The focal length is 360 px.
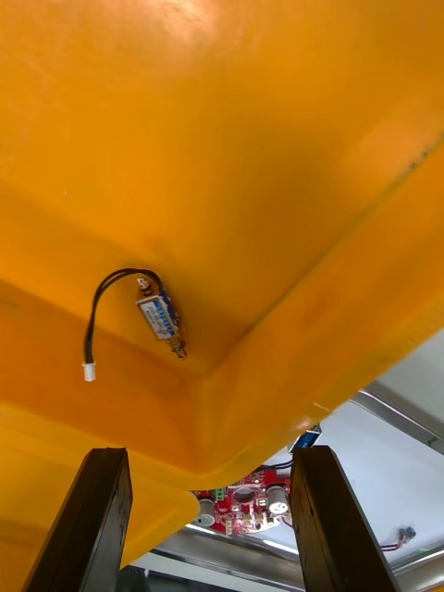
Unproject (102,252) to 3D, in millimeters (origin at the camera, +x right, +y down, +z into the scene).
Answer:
(-58, -18, 190)

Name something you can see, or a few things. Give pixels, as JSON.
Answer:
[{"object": "looped black wire", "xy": [96, 300]}]

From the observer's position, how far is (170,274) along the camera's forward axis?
0.651 feet

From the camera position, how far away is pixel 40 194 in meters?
0.172

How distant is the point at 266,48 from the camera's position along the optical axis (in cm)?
14.3

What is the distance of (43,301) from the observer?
0.206m

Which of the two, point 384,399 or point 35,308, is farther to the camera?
point 384,399

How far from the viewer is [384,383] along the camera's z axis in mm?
254

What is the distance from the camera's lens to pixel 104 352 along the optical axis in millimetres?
210

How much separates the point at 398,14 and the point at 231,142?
0.256 feet

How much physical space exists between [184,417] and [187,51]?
184mm

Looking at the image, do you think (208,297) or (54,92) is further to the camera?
(208,297)

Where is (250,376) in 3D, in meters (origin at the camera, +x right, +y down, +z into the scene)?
(0.021, 0.050, 0.202)

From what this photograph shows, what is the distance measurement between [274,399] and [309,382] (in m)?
0.023

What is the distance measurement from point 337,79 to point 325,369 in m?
0.122

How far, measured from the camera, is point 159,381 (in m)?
0.220

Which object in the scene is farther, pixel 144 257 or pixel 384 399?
pixel 384 399

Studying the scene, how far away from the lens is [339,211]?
181 mm
